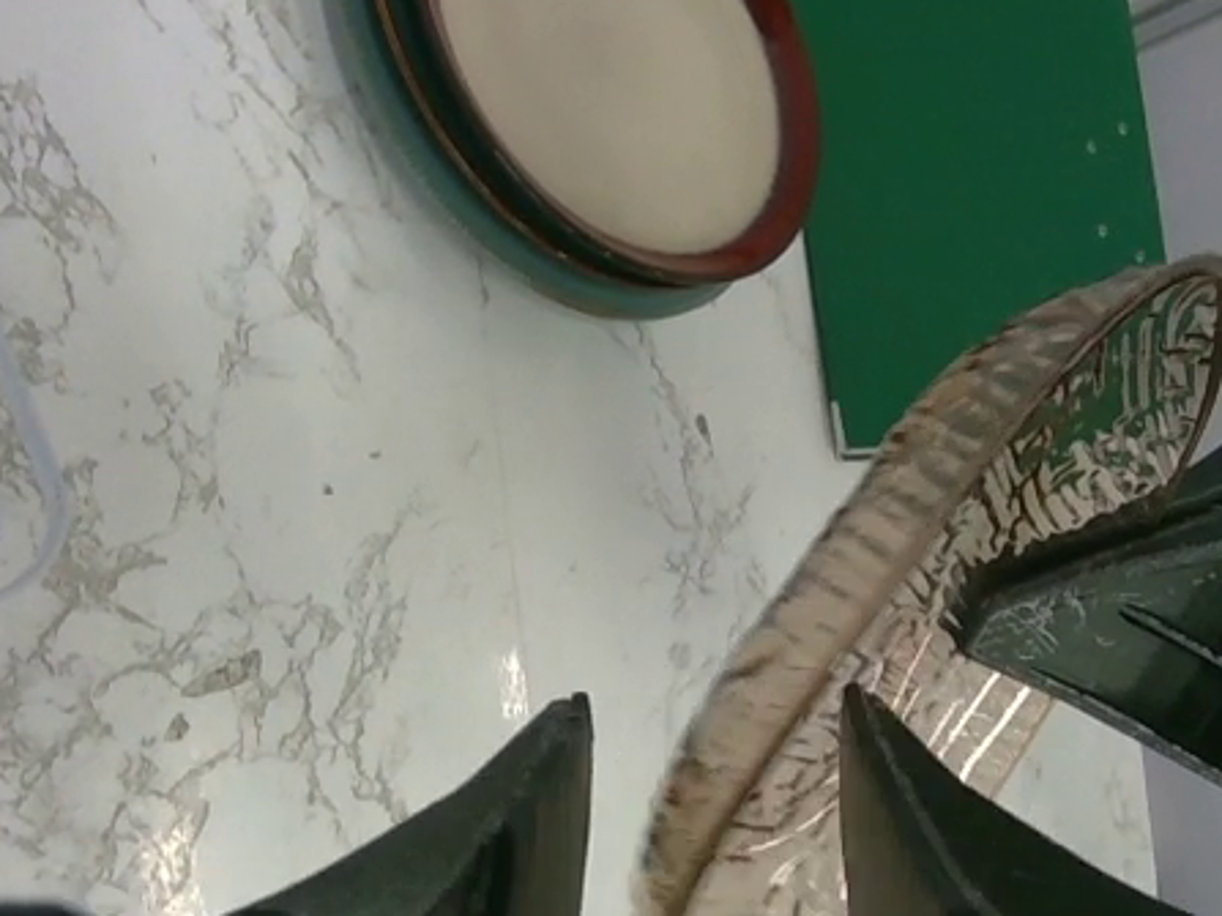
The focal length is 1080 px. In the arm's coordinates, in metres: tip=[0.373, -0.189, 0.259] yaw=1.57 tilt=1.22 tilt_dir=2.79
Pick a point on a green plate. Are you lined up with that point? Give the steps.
Green plate: pixel (389, 102)
Where the gripper would land, going straight down: (711, 719)
Error right in the image ≈ 0.039 m (as if seen from straight overhead; perspective puts the point's pixel left of the landing spot)
Error up in the image ≈ 0.226 m
Image right, in the arm's axes = (cos(yaw), sin(yaw)) = (cos(1.57), sin(1.57)) = (0.001, 1.000)
Image up, in the arm's axes = (-sin(yaw), cos(yaw)) = (-1.000, 0.001)
Move = error right × image right + error up × image up = 0.039 × (0.001, 1.000) + 0.226 × (-1.000, 0.001) = (-0.226, 0.039) m
New position = tip + move = (0.373, -0.189) + (-0.226, 0.039) = (0.147, -0.150) m
Length of the move = √((-0.226)² + 0.039²) = 0.229 m
Lined up (within 0.02 m)? 0.229 ≥ 0.02, so no
